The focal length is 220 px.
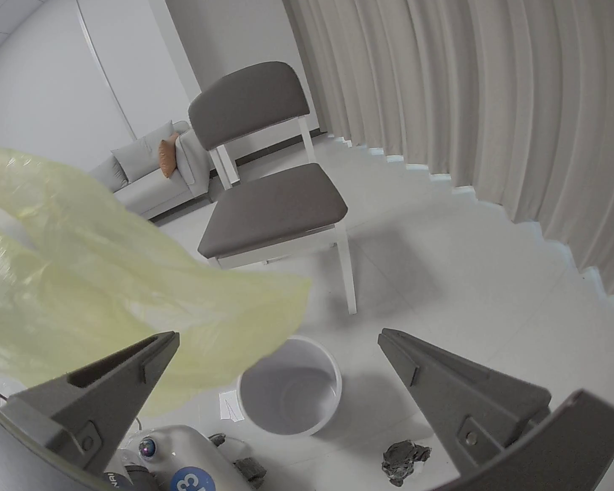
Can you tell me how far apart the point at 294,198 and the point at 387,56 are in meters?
1.277

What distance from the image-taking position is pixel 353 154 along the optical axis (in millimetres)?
1846

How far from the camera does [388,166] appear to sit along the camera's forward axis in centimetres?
152.9

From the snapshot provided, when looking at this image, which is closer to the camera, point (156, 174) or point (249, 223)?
point (249, 223)

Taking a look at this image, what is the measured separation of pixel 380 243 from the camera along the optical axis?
0.990 m

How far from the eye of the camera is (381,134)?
1515 millimetres

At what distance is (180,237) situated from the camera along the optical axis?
1.483 m

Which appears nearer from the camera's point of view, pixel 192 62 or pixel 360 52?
pixel 360 52

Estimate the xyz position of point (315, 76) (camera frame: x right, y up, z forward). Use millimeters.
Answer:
(139, 1745, 1914)

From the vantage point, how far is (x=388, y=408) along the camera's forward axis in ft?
1.712

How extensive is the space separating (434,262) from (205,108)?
101.5cm

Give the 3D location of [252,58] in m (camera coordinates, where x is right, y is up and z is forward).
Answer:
(-0.512, 1.922, 1.747)

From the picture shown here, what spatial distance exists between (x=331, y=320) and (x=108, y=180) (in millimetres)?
2497

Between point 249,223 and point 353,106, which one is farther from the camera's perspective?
point 353,106

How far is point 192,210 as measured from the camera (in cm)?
179.8

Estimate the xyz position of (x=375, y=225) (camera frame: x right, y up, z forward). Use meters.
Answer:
(0.342, 0.098, 1.089)

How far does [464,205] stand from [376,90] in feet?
3.090

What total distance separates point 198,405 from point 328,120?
102.02 inches

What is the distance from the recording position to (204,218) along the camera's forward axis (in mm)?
1609

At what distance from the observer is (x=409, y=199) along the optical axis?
117.3cm

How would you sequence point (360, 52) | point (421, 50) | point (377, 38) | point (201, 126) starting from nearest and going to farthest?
point (201, 126) < point (421, 50) < point (377, 38) < point (360, 52)

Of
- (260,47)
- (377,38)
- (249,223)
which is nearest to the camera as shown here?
(249,223)

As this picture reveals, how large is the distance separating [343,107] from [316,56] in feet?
1.973
